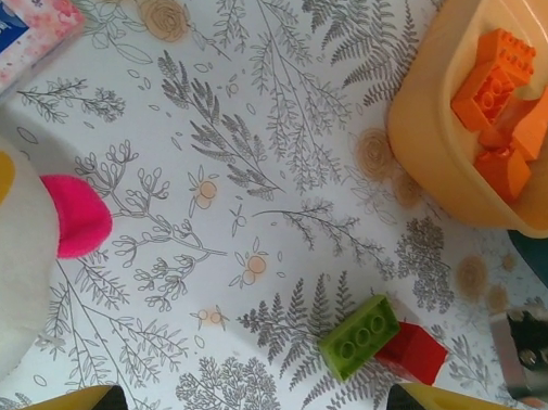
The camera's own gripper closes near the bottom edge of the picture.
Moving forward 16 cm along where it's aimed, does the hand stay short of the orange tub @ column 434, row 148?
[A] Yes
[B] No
A
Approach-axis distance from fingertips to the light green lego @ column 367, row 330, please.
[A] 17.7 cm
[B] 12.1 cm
A
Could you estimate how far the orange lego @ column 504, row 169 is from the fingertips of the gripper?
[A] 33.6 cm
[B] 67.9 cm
A
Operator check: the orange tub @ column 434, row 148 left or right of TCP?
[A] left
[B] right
B
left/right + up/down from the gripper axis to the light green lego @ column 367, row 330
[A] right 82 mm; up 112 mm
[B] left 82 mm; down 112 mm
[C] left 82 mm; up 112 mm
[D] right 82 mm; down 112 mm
D
